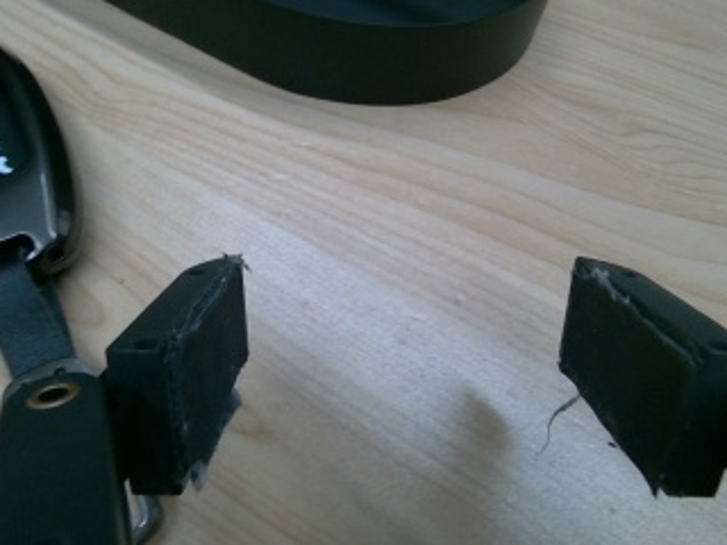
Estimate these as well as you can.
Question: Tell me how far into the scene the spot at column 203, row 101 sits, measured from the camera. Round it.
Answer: Looking through the camera, the spot at column 203, row 101 is about 0.17 m away.

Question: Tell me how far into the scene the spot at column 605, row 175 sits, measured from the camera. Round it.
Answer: Looking through the camera, the spot at column 605, row 175 is about 0.17 m away.

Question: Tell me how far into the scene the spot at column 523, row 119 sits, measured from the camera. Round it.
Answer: Looking through the camera, the spot at column 523, row 119 is about 0.18 m away.

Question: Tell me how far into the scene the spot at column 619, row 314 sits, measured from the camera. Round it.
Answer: Looking through the camera, the spot at column 619, row 314 is about 0.08 m away.

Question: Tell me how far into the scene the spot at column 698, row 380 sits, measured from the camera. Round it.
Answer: Looking through the camera, the spot at column 698, row 380 is about 0.07 m away.

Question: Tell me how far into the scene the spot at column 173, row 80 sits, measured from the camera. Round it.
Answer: Looking through the camera, the spot at column 173, row 80 is about 0.17 m away.

